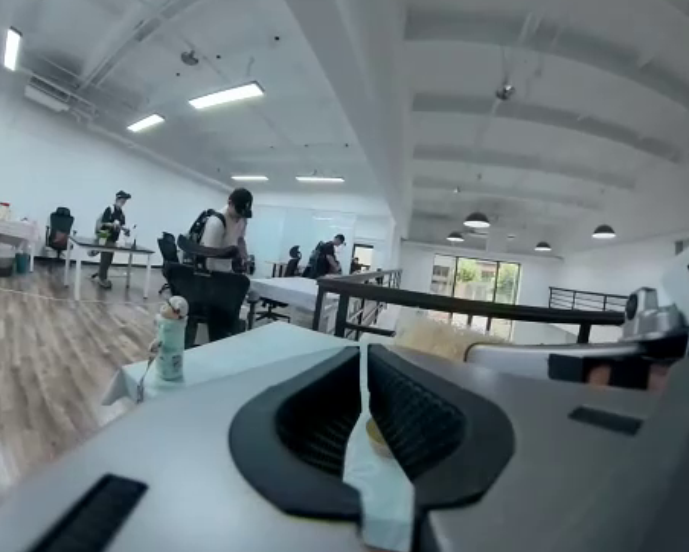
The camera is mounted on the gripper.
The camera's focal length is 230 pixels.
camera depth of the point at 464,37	1.34m
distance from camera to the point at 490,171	4.05m
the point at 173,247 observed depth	3.31m
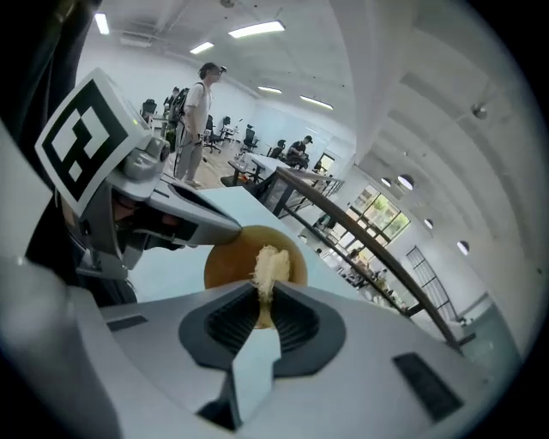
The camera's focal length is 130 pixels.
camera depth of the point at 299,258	0.13m
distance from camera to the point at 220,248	0.14m
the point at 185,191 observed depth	0.13m
